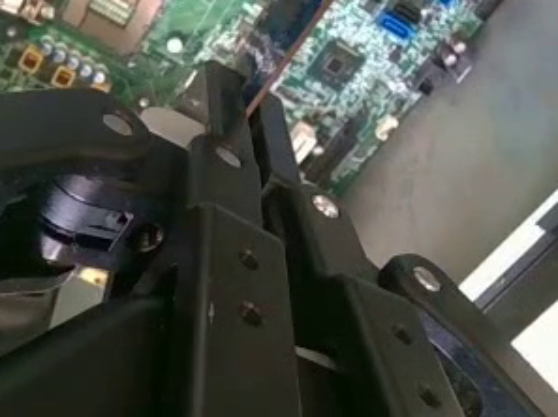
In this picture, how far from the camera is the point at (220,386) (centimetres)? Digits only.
7.1
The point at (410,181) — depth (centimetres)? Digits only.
36.8
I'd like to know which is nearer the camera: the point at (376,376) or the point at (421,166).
point at (376,376)
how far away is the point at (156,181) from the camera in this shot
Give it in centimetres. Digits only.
11.1
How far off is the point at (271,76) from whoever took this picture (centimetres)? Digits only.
14.6
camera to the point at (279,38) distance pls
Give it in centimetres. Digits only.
14.9
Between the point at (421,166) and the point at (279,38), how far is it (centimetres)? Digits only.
22.7
